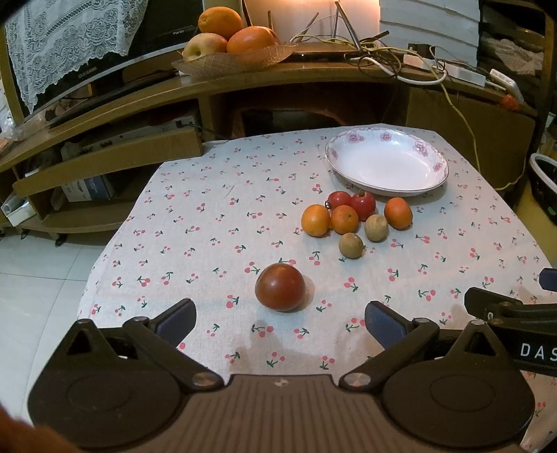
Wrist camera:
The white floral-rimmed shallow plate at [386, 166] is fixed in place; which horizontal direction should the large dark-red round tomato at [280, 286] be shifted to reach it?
Right.
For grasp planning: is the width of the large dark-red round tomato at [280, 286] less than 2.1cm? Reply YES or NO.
NO.
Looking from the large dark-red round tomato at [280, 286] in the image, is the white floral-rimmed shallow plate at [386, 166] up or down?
Up.
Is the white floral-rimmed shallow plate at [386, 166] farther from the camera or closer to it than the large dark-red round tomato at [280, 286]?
Farther.
